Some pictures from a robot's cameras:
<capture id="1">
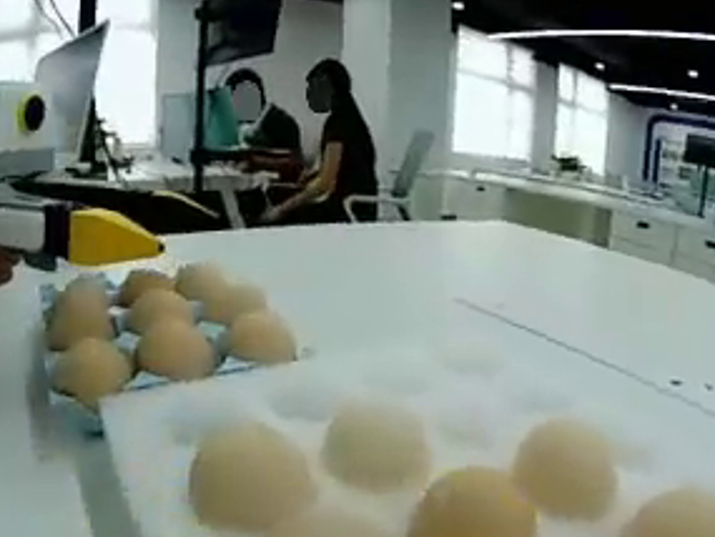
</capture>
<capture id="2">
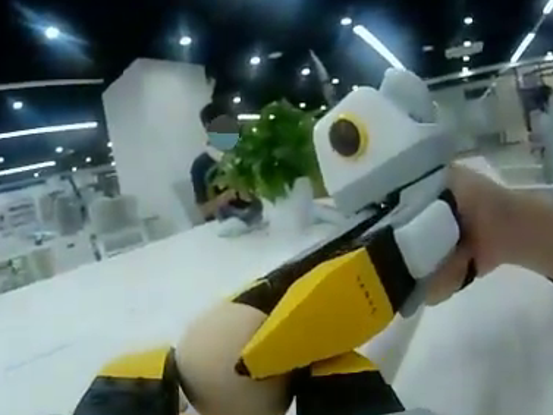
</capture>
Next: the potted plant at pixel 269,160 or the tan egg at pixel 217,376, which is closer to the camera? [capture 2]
the tan egg
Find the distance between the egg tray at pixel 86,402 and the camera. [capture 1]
approx. 8.6 inches
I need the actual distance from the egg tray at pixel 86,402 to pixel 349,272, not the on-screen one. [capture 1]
approx. 16.6 inches
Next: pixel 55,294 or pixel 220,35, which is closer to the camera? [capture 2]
pixel 55,294
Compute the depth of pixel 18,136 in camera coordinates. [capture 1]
approx. 10.7 inches
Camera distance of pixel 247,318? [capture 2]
approx. 3.9 inches
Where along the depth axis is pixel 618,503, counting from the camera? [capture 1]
approx. 6.4 inches
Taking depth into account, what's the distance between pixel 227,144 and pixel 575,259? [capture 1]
approx. 57.8 inches
